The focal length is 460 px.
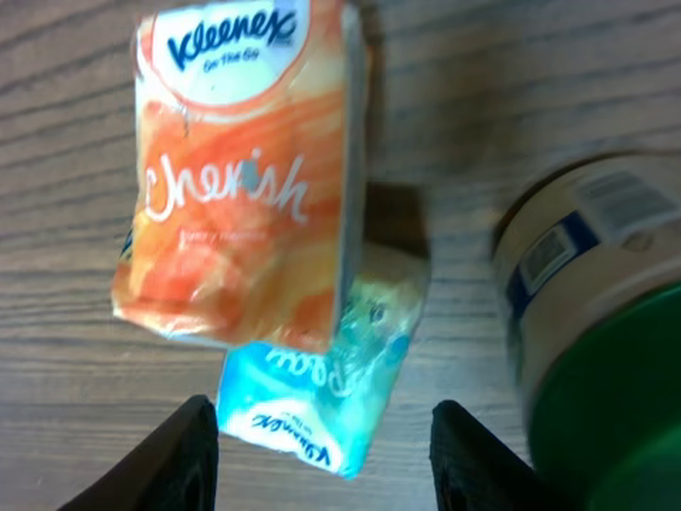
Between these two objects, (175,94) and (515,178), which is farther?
(515,178)

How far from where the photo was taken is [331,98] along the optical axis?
3.58 inches

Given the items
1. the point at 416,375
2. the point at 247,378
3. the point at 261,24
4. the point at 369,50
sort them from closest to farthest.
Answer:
the point at 261,24
the point at 369,50
the point at 247,378
the point at 416,375

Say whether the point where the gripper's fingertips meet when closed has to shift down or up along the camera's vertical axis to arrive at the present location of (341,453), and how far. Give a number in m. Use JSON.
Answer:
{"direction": "down", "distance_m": 0.026}

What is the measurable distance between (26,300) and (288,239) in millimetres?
137

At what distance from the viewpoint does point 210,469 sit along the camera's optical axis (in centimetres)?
7.8

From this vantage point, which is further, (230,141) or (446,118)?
(446,118)

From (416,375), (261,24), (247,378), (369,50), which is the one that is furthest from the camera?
(416,375)

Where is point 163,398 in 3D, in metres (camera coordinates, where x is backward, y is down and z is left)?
(-0.186, 0.058, 0.072)

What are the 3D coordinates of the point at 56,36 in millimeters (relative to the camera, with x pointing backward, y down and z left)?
(-128, -62, 80)

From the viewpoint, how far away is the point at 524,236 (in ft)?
0.375

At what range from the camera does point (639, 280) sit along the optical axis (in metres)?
0.076

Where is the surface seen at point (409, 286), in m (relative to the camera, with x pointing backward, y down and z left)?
(-0.125, 0.008, -0.019)

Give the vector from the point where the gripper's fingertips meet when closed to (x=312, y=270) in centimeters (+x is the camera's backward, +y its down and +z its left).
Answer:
(-0.2, -3.1, 0.5)

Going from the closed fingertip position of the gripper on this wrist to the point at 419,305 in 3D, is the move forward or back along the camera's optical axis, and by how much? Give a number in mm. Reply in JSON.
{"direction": "forward", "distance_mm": 34}

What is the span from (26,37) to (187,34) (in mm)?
75

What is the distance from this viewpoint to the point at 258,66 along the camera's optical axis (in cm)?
8.7

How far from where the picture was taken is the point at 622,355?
0.070m

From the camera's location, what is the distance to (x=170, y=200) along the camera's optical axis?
3.79 inches

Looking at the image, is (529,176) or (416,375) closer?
(529,176)

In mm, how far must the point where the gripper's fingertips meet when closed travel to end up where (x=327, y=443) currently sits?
50

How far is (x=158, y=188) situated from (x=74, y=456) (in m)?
0.181

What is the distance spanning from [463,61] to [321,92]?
1.81 inches

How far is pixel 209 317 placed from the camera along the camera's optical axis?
9.2 centimetres

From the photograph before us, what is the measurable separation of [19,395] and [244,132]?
0.609 feet

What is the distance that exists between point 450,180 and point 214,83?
69 mm

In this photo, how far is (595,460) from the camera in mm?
66
